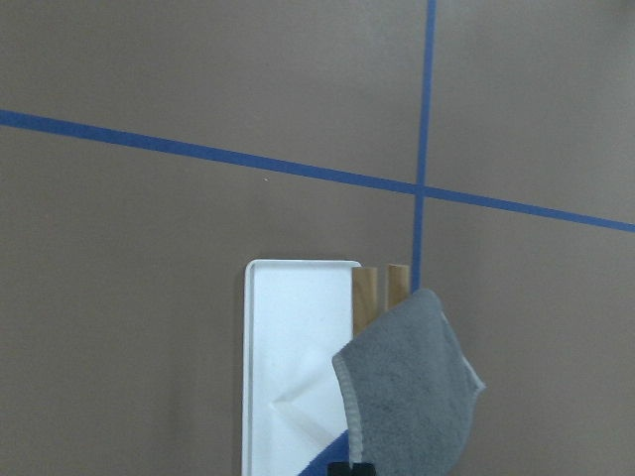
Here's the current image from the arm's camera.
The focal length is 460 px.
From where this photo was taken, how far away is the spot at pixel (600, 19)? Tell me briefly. 0.537 meters or so.
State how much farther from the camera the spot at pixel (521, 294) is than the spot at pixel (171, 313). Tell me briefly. 0.137 meters more distance.
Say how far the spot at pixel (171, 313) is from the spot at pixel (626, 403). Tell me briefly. Straight line: 0.528 meters.
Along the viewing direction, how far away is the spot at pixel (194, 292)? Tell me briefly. Maybe 0.345 meters.
